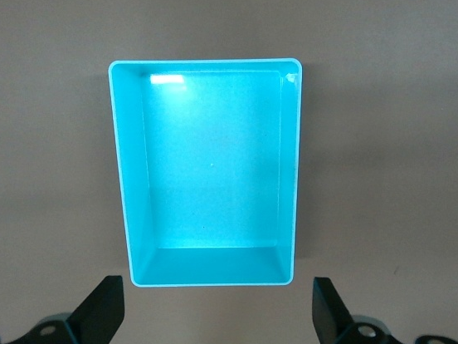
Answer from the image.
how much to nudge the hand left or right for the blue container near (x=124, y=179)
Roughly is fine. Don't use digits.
Left by fifteen centimetres.
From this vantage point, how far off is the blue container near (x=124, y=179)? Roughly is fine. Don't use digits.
Forty-four centimetres.
